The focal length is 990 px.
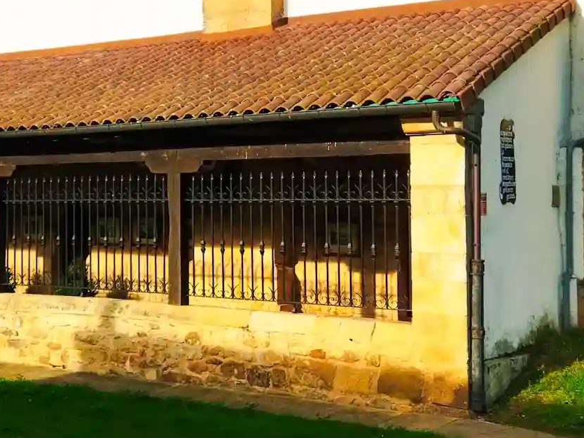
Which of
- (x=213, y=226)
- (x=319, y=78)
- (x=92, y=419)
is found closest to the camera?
(x=92, y=419)

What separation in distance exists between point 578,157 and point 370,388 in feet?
12.1

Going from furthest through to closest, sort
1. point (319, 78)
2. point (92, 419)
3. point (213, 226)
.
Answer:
point (213, 226) > point (319, 78) > point (92, 419)

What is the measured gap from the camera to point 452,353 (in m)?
9.01

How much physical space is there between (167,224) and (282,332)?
8.68 ft

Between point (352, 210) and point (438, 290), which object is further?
point (352, 210)

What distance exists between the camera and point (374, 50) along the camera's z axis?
11.0 m

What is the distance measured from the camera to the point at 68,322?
11031 mm

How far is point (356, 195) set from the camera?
11.9 m

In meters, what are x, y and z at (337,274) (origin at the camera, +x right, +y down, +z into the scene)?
(0.50, 0.64, 11.68)

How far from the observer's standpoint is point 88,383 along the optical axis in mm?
10138

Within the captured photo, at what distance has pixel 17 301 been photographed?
37.7ft

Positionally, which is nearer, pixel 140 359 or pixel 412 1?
pixel 140 359

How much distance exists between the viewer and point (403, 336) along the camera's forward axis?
365 inches

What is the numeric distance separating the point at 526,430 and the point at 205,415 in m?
2.64

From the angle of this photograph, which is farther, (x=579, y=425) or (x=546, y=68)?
(x=546, y=68)

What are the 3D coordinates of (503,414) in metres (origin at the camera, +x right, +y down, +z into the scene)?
(1.78, 1.68, 8.99)

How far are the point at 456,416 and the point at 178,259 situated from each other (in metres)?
3.29

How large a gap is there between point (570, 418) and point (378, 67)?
3769 millimetres

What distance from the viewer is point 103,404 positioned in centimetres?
904

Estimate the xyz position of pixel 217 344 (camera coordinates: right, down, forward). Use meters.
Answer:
(-0.77, 1.27, 10.11)

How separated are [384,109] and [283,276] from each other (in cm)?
323

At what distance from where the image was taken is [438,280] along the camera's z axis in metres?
9.01
